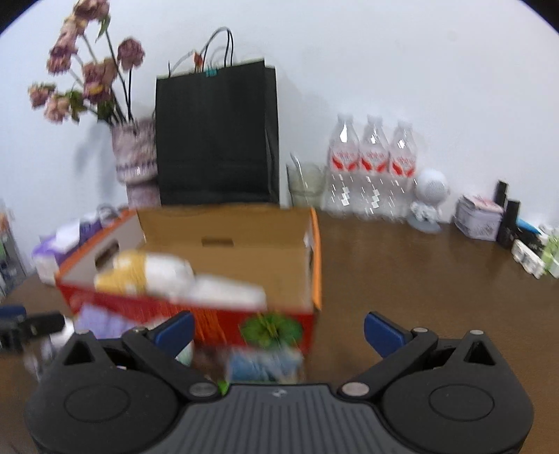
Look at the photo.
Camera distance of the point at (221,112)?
17.3 inches

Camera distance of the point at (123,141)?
18.7 inches

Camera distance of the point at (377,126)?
18.3 inches

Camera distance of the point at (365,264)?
15.9 inches

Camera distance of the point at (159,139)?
18.9 inches

